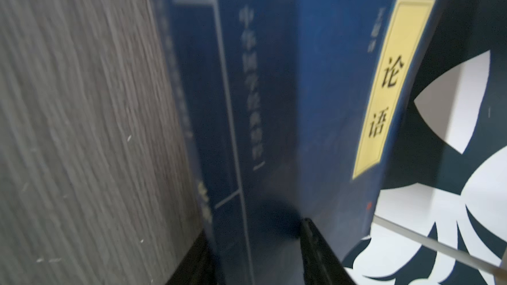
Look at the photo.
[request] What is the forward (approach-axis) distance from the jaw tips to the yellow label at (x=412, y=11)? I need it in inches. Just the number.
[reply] 1.6
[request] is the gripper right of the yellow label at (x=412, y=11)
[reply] no
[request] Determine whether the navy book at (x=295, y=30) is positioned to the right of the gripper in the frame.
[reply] yes
